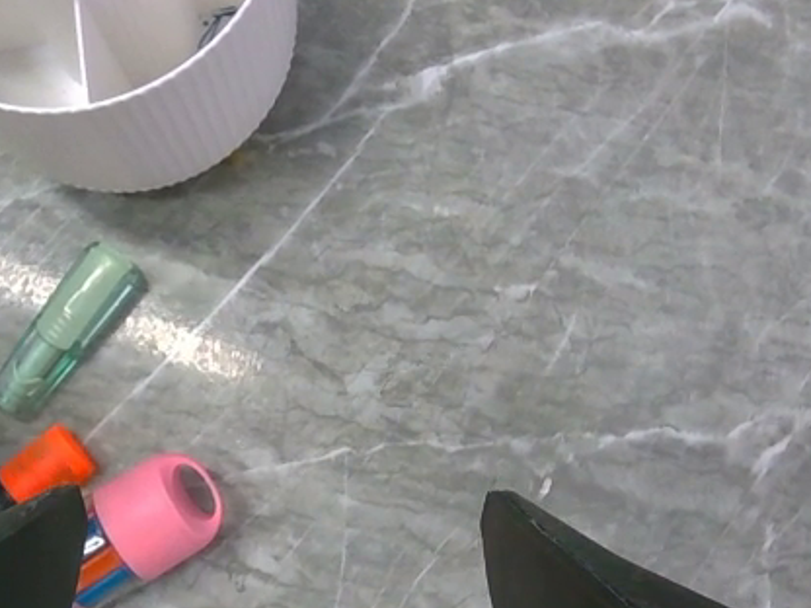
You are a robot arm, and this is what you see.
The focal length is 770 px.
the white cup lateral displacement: Left by 11.3 centimetres
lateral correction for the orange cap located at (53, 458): Left by 10.0 centimetres
